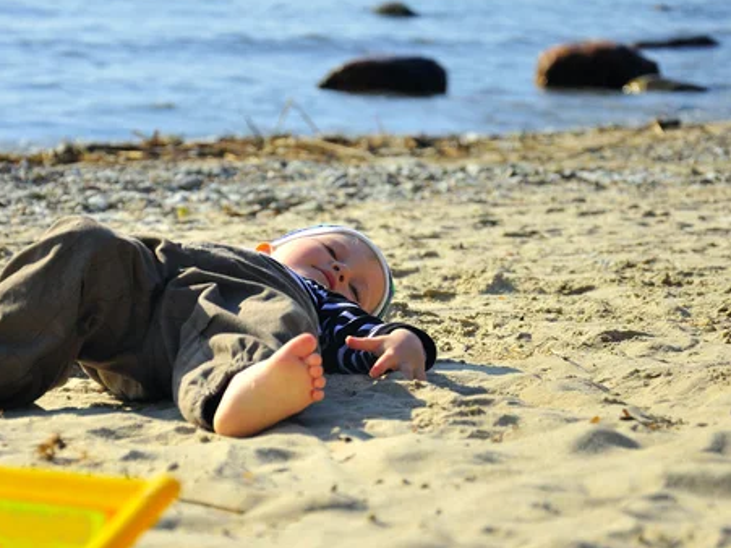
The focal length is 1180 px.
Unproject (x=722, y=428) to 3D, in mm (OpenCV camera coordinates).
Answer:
(876, 381, 2930)

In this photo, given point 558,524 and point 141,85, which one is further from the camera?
point 141,85

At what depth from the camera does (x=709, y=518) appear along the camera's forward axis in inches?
95.1

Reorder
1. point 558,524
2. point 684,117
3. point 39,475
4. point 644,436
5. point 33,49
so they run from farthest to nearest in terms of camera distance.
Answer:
point 33,49 > point 684,117 > point 644,436 > point 558,524 > point 39,475

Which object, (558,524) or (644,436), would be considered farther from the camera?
(644,436)

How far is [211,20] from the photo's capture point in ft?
71.3

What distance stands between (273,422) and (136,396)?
609mm

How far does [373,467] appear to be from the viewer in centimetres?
268

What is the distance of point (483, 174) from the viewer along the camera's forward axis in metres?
8.00

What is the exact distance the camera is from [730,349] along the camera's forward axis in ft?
12.8

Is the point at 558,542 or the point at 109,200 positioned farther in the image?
the point at 109,200

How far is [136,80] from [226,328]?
12.0 m

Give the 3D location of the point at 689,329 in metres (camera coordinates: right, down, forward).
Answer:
(1.14, 0.20, 4.21)

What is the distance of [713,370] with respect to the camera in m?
3.50

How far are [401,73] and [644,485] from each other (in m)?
13.0

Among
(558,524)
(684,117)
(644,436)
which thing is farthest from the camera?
(684,117)

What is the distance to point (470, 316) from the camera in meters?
4.54

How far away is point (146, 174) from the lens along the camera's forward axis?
775 cm

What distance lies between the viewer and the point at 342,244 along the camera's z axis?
4.02 meters

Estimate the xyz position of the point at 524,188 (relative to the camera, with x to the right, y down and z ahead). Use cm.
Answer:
(99, -53, 743)

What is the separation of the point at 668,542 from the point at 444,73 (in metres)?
13.6

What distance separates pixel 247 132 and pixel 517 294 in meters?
7.05

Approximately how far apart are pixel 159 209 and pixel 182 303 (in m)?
3.37
